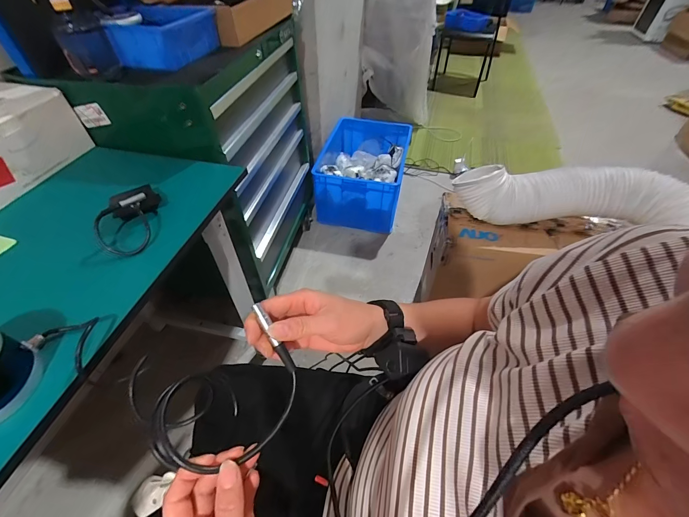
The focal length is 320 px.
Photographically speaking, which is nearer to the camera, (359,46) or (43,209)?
(43,209)

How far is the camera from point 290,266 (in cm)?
151.3

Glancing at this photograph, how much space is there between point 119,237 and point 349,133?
1623 mm

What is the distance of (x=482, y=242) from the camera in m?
0.925

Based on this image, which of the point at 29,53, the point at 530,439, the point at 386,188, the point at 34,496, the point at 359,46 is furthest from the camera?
the point at 359,46

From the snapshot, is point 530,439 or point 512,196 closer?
point 530,439

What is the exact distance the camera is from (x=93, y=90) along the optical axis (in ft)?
2.184

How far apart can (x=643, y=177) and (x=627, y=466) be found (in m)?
0.969

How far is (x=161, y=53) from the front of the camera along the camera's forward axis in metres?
0.694

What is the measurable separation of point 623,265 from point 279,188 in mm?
1315

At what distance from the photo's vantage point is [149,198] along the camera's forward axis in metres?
0.561

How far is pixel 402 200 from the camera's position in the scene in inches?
73.47

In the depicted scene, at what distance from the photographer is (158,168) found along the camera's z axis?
2.418 ft

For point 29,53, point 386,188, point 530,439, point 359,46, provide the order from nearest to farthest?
point 530,439 < point 29,53 < point 386,188 < point 359,46

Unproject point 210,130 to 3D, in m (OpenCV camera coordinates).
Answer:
(-0.305, -0.290, 0.720)

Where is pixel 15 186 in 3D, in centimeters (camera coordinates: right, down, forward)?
(-64.3, -14.1, 61.9)

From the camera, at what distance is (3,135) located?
1.917 ft

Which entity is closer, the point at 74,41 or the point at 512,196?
the point at 74,41

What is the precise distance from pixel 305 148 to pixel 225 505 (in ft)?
4.533

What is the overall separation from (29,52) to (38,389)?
0.686 metres

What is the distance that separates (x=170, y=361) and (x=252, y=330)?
891 mm

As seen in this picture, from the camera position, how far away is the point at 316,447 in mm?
487

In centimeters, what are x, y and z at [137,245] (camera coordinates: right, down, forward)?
(-34.8, -2.1, 53.2)
